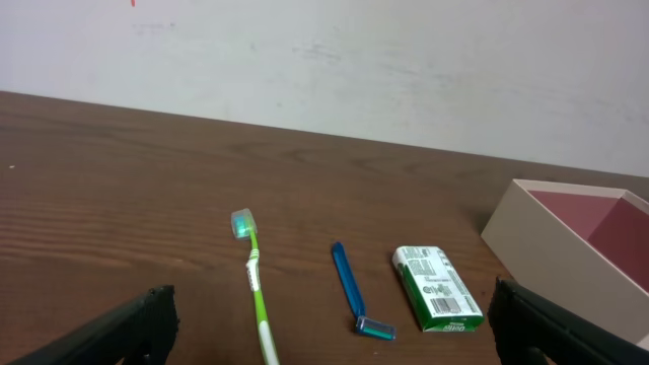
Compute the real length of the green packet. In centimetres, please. ~8.6cm
